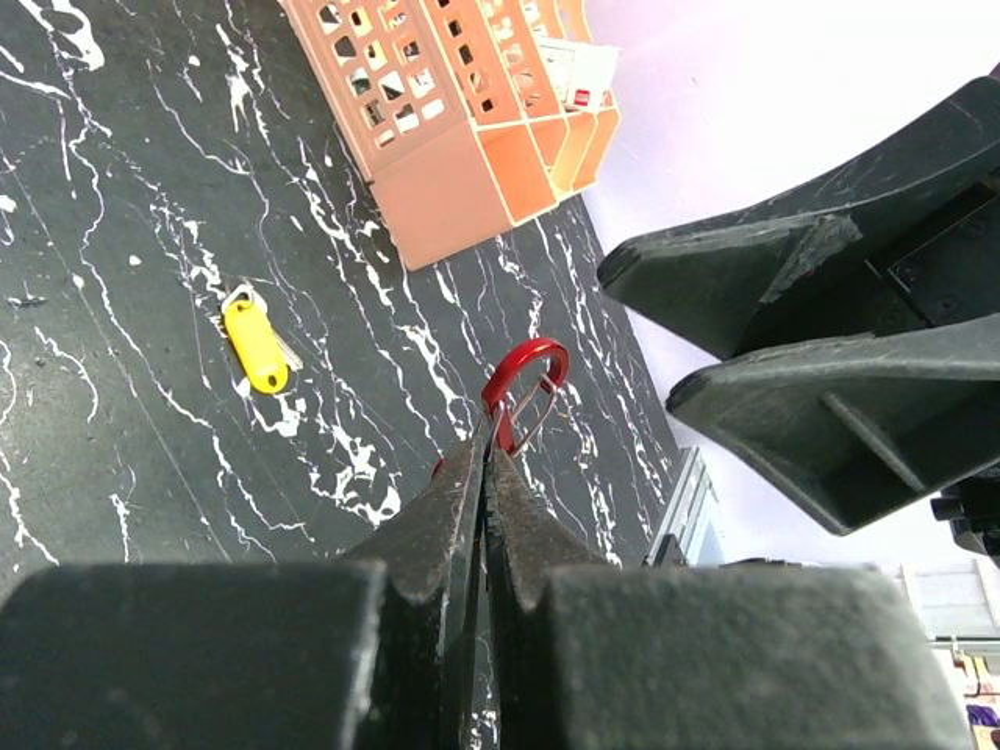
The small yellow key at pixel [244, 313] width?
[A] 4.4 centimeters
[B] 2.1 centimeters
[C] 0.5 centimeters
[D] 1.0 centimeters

[B]

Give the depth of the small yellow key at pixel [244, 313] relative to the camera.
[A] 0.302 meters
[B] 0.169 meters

[A]

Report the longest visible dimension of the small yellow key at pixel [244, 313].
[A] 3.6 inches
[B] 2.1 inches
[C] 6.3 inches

[B]

